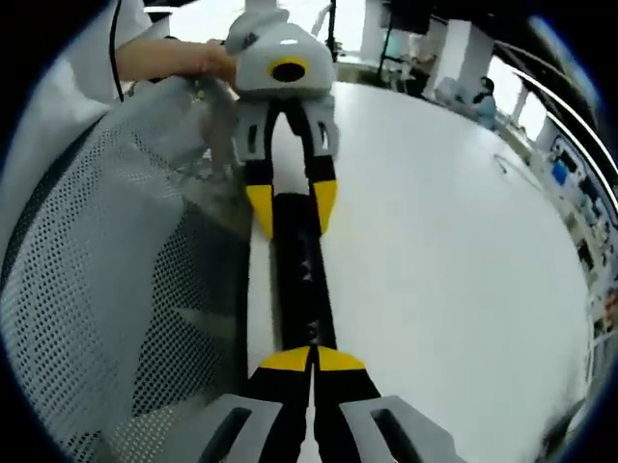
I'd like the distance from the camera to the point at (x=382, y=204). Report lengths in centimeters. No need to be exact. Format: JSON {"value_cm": 22}
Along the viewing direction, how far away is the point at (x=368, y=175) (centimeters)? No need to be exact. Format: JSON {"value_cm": 25}
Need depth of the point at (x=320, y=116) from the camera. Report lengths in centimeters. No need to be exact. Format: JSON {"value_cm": 15}
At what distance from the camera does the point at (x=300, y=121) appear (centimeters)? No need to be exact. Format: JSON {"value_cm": 16}
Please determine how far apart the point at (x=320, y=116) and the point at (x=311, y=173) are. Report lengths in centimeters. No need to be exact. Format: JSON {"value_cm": 5}
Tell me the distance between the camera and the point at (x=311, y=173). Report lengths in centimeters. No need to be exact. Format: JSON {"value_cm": 16}
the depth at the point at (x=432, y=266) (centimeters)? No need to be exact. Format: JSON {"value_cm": 18}
